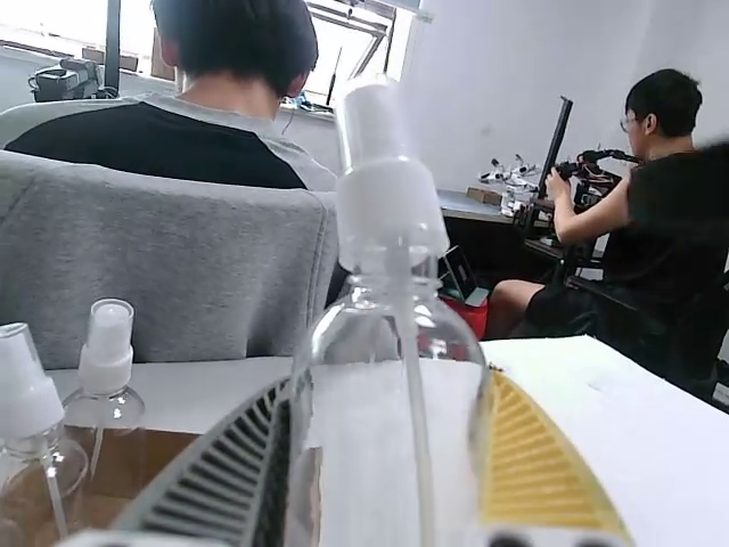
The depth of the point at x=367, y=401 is 0.3 ft.
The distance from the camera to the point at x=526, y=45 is 8.5 ft.
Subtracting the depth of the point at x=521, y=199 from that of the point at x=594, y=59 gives 2.1 ft.
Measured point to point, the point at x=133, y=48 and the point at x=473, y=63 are 5.0 ft apart.
